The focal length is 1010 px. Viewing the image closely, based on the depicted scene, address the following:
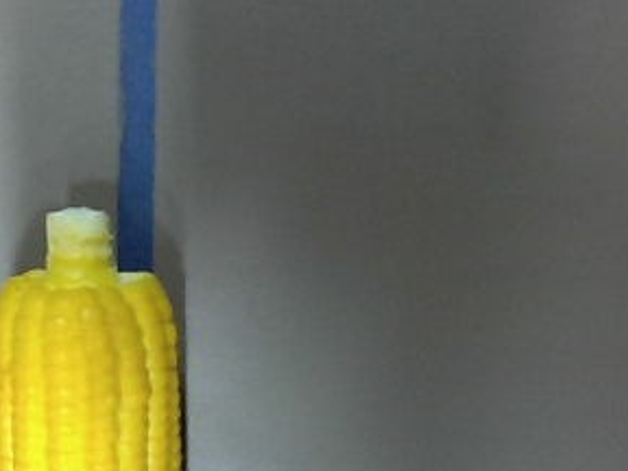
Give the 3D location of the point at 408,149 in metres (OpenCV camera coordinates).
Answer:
(0.025, -0.023, 0.275)

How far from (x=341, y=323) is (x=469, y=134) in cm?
6.2

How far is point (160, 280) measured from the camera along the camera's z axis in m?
0.274

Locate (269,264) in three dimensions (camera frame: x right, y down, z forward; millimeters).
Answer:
(-12, 8, 276)

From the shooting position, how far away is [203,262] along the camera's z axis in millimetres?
275

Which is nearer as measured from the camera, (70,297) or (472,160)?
(70,297)

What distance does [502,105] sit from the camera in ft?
0.905

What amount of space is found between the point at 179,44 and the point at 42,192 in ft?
0.177

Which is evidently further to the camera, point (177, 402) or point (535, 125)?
point (535, 125)

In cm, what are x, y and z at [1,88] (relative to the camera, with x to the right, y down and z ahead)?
(-8.3, -3.9, 26.4)

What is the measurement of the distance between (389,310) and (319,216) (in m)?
0.033

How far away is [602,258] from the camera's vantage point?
11.18 inches

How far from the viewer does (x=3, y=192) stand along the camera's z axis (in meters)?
0.267

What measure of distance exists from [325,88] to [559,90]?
0.063 m

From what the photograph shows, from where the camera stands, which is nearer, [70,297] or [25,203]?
[70,297]

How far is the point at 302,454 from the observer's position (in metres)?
0.284

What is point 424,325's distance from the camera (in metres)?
0.282

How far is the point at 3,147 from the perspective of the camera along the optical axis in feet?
0.873

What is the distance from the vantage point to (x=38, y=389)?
0.235 meters

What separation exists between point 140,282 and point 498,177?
0.332 ft
